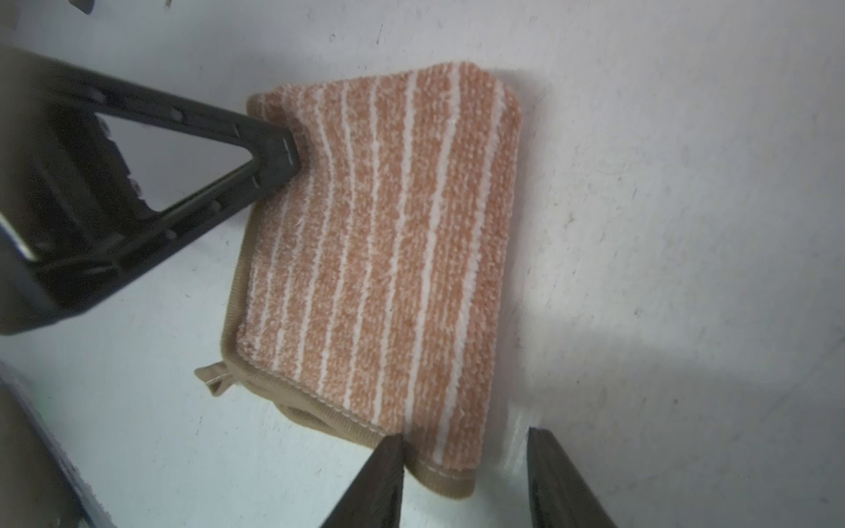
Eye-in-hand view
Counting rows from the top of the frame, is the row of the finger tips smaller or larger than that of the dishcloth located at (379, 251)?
larger
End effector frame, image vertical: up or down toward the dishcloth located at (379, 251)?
up
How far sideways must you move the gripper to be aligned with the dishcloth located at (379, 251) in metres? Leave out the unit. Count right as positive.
-0.023
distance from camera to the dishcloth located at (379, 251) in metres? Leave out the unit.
0.106
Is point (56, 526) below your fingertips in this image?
yes
